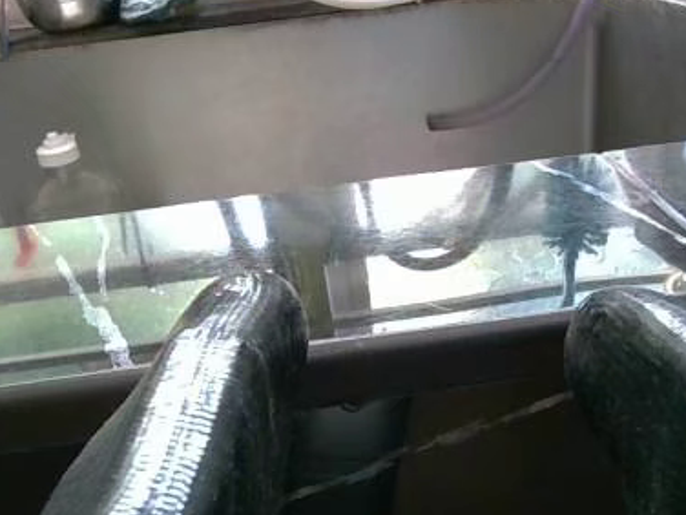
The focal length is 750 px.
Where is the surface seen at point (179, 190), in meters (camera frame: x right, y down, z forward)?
(-0.134, -0.055, 0.621)

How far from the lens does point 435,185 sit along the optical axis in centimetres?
20.9

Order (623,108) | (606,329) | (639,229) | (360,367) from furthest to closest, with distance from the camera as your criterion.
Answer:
(623,108) > (639,229) > (360,367) > (606,329)

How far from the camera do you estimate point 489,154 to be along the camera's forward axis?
61.2cm

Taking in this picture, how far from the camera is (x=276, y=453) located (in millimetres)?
86

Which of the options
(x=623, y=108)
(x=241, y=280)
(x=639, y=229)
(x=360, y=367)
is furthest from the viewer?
(x=623, y=108)

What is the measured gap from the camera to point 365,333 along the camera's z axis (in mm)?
142

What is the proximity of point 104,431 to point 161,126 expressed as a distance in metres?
0.56

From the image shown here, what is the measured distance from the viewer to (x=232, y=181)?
619 mm

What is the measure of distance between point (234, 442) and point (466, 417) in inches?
3.43

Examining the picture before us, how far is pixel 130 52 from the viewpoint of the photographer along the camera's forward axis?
1.873ft

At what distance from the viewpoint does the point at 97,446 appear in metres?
0.07

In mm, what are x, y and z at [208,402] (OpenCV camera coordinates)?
(-12, 13, 68)

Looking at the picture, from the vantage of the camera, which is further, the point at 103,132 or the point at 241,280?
the point at 103,132

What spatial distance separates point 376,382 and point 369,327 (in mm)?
10

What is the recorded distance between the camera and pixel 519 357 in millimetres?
139

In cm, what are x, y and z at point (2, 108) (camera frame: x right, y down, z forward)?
(-26.1, -11.4, 58.7)

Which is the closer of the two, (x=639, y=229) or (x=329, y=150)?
(x=639, y=229)

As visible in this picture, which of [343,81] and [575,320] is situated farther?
[343,81]

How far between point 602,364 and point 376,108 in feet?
1.71

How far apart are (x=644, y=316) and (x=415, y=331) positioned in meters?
0.05

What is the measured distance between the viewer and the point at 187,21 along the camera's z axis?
57.1 cm

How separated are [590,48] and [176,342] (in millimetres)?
563
